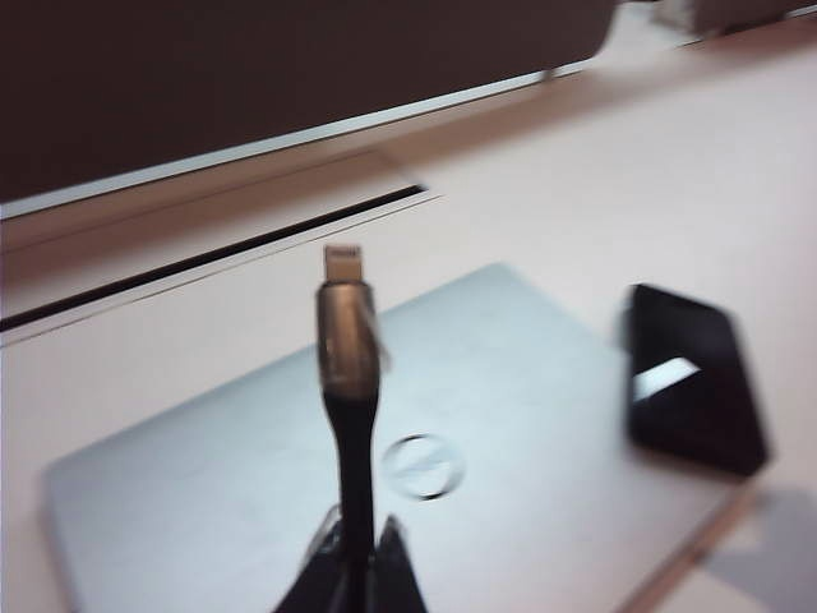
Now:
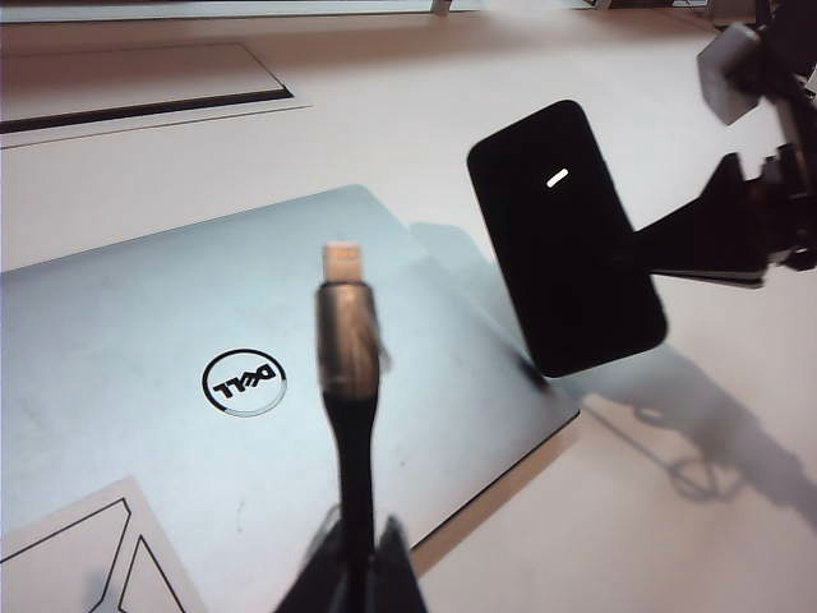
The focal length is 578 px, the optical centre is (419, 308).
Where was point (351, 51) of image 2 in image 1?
[470, 137]
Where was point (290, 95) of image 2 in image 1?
[423, 189]
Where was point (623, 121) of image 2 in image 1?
[757, 150]
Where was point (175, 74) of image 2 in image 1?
[324, 190]
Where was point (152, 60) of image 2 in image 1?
[304, 181]
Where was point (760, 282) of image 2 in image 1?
out of view
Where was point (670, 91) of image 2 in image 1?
[804, 108]
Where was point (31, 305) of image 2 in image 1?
[241, 413]
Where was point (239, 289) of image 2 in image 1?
[404, 378]
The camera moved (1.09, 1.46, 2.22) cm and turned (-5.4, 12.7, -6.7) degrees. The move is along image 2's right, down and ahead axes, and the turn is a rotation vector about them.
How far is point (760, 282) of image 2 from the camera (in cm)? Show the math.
Match in image 1: out of view, so can't triangulate
Estimated depth ≈ 30.7 cm
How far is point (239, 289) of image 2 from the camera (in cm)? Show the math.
Match in image 1: (404, 378)
Lens distortion: small
Without the rotation = (404, 378) rotated by (5.4, -12.7, 6.7) degrees = (268, 315)
Shift in x = 268 - 239 = 29 px
Pixels from centre = 268 - 419 = -151 px
Depth = (focal length × move right - pixels from centre × move ahead) / shift = (578 × 1.09 - (-151) × 2.22) / 29 = (630.02 - (-335.22)) / 29 = 965.24 / 29 = 33.3 cm
